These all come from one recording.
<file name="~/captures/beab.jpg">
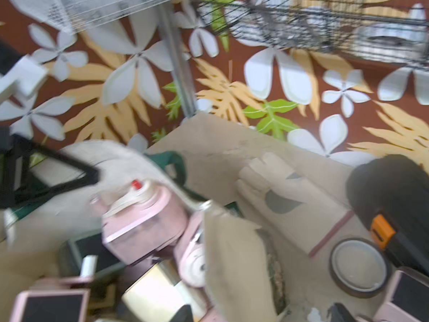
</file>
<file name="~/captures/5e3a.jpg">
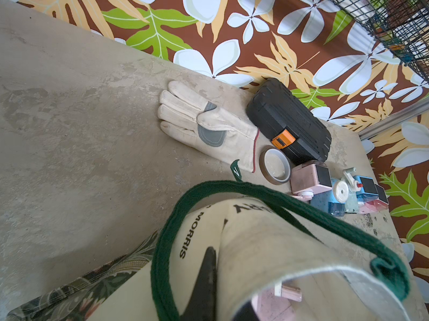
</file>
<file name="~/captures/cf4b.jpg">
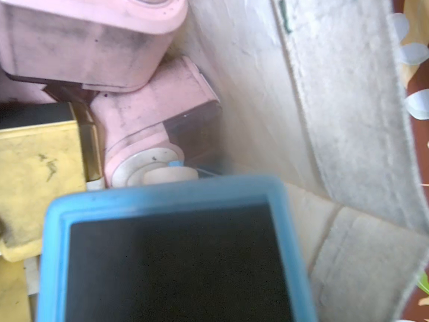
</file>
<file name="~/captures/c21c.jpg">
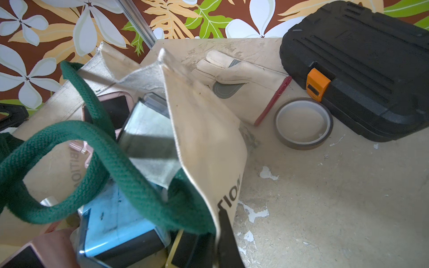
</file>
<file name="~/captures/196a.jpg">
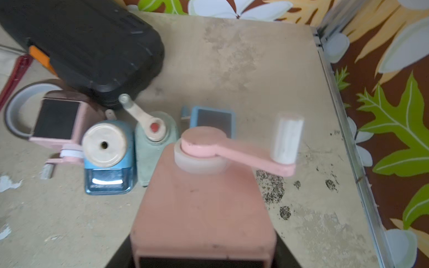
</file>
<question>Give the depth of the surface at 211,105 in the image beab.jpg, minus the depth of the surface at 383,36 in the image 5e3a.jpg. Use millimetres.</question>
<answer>520 mm</answer>
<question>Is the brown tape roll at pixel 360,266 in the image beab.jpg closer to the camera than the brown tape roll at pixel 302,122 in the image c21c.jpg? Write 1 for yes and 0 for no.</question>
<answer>0</answer>
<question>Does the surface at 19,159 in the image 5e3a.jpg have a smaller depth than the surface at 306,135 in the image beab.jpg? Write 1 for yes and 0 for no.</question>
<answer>1</answer>
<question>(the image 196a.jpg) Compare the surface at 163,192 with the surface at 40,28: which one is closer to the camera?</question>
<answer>The surface at 163,192</answer>
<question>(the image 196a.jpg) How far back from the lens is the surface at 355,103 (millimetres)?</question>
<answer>429 mm</answer>
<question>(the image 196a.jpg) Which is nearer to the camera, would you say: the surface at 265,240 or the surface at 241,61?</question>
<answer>The surface at 265,240</answer>
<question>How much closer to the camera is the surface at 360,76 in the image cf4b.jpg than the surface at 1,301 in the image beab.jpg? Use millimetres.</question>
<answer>200 mm</answer>
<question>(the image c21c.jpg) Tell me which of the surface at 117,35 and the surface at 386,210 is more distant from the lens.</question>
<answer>The surface at 117,35</answer>
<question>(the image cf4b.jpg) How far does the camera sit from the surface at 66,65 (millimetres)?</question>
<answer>109 mm</answer>
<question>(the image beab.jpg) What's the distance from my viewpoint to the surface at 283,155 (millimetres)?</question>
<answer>590 mm</answer>
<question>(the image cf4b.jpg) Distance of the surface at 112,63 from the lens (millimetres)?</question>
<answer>115 mm</answer>
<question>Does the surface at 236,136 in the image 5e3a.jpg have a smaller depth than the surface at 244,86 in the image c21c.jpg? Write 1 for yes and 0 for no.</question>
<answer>0</answer>
